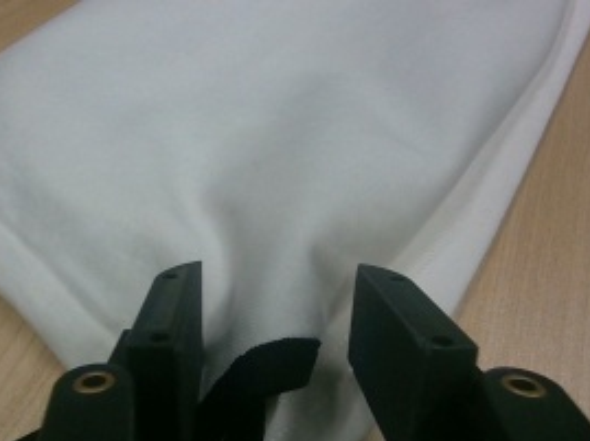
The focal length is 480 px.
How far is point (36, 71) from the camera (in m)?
0.185
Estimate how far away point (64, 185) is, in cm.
14.6
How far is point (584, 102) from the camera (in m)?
0.175
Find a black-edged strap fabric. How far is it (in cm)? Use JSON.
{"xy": [268, 371], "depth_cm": 9.6}
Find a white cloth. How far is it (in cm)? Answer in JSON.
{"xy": [286, 139], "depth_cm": 16.0}
